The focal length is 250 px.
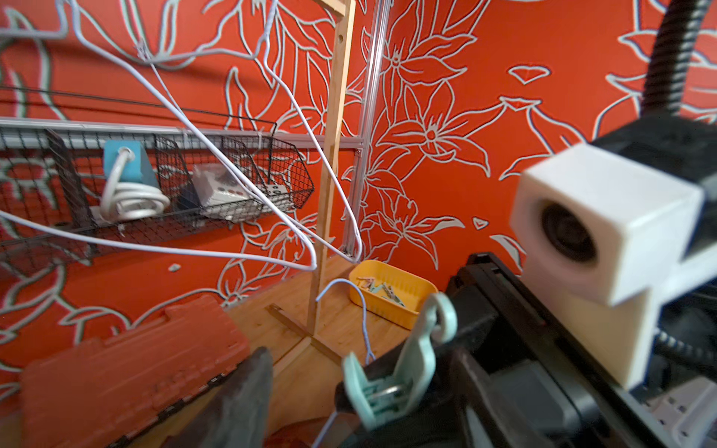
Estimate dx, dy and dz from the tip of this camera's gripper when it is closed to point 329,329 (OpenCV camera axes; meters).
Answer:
(-0.081, 0.211, 0.526)

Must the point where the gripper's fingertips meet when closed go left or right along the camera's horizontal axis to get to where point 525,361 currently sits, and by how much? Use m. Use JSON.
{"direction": "right", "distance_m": 0.065}

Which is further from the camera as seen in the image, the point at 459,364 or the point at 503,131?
the point at 503,131

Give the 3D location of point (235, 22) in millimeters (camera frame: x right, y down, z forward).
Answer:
(-240, -341, 471)

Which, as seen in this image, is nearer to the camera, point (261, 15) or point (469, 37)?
point (261, 15)

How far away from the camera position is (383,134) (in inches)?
34.20

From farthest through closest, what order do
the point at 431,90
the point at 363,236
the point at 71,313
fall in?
the point at 363,236 → the point at 431,90 → the point at 71,313

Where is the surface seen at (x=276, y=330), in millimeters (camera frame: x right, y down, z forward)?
(-203, 250, 591)

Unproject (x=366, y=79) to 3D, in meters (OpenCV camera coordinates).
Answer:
(0.012, -0.425, 0.832)

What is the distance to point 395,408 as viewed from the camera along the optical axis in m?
0.096

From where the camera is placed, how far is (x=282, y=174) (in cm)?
66.4

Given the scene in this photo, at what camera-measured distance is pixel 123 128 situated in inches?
14.64

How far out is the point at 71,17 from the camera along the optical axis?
1.053 feet

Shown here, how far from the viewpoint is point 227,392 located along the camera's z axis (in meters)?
0.070

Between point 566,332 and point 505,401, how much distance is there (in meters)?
0.061

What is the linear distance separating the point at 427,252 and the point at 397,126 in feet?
1.347

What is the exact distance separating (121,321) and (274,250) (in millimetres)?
342

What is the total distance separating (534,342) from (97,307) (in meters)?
0.643

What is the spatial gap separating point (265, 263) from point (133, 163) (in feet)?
1.554

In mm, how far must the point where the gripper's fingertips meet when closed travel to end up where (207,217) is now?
402

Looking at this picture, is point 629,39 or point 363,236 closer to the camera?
point 629,39

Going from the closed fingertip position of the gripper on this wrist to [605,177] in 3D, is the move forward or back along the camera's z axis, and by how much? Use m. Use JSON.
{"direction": "back", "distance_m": 0.034}

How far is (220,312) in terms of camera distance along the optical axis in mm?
534

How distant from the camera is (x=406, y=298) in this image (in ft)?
2.533

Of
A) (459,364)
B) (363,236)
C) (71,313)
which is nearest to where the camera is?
(459,364)

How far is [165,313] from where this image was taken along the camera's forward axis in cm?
51.3

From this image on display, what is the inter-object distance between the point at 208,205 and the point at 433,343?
0.399 m
